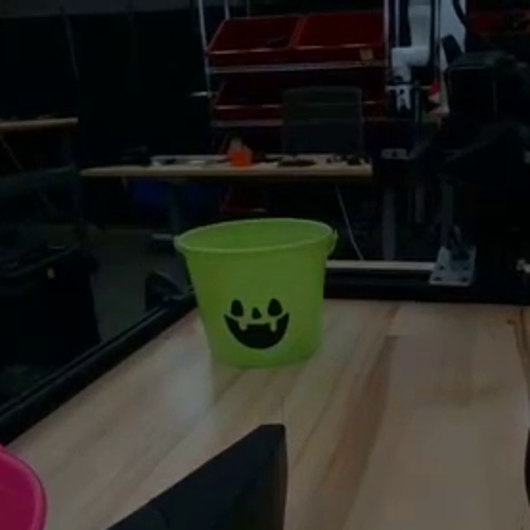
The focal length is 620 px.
Is the width of the lime green bucket @ (253, 259) above 7.5 centimetres?
(A) No
(B) Yes
=> B
Estimate the distance between the camera and the lime green bucket @ (253, 259).
(A) 54.3 centimetres
(B) 25.5 centimetres
=> A
